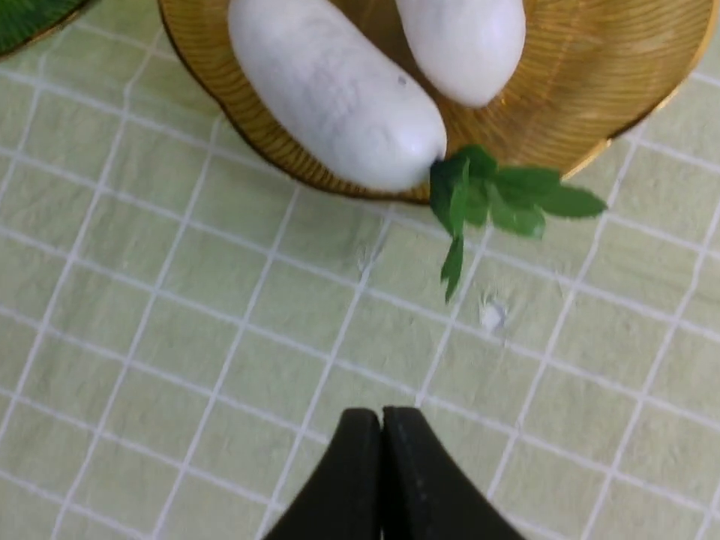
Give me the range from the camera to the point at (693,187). around 33.3 centimeters
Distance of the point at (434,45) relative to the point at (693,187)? around 14.6 centimeters
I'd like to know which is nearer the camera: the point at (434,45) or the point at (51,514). the point at (434,45)
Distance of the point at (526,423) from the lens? around 33.4 centimeters
